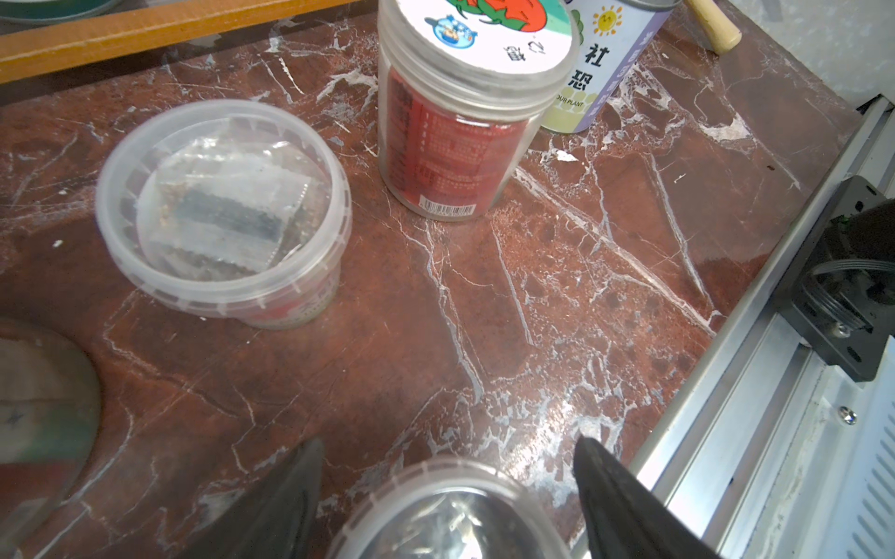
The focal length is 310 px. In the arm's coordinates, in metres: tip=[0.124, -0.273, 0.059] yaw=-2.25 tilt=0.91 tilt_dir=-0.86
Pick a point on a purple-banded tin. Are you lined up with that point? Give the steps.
Purple-banded tin: at (616, 26)
Going straight down, the gripper lands at: (445, 455)
Gap right in the picture: about 0.091 m
Gap up in the picture: about 0.196 m
Picture right, in the arm's axes = (cos(yaw), sin(yaw)) = (cos(-2.25), sin(-2.25)) = (-0.628, -0.778)
Picture up, in the arm's axes = (-sin(yaw), cos(yaw)) = (0.778, -0.628)
Move = gap right * picture right + gap up * picture up = 0.091 * (-0.628, -0.778) + 0.196 * (0.778, -0.628) = (0.095, -0.194) m
Goal = tip + move = (0.124, -0.273) + (0.095, -0.194) = (0.219, -0.467) m
Length of the move = sqrt(0.095^2 + (-0.194)^2) = 0.216 m
Lined up (within 0.02 m)? 0.216 >= 0.02, so no
